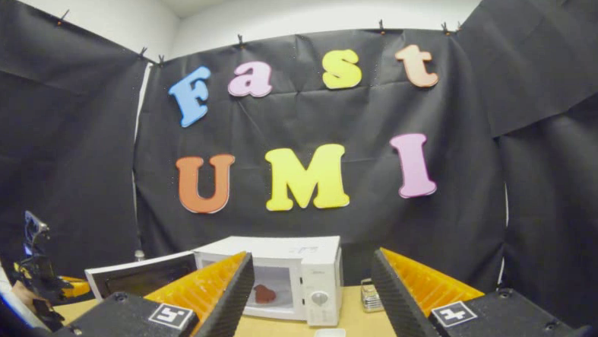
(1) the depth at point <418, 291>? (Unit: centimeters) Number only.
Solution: 10.0
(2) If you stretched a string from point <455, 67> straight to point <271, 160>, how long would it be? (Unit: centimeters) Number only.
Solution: 107.8
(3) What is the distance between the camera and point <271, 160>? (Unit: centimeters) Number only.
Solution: 109.6
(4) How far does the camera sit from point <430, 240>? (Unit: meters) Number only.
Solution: 0.900
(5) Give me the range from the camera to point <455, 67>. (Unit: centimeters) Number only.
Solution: 95.8
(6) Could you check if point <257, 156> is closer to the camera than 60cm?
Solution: no
